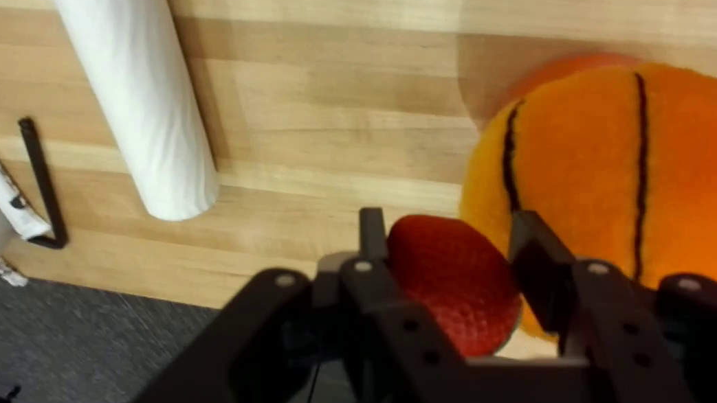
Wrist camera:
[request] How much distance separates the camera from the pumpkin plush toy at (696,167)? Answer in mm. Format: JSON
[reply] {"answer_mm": 162}
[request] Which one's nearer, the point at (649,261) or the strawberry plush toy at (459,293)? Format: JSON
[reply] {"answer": "strawberry plush toy at (459,293)"}
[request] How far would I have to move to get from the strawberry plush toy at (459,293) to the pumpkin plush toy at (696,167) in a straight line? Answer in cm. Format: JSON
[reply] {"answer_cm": 9}
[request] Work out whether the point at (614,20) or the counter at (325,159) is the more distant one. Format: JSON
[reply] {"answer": "counter at (325,159)"}
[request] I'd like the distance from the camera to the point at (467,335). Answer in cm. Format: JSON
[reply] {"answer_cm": 14}
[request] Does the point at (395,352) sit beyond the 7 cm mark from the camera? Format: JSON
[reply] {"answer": true}
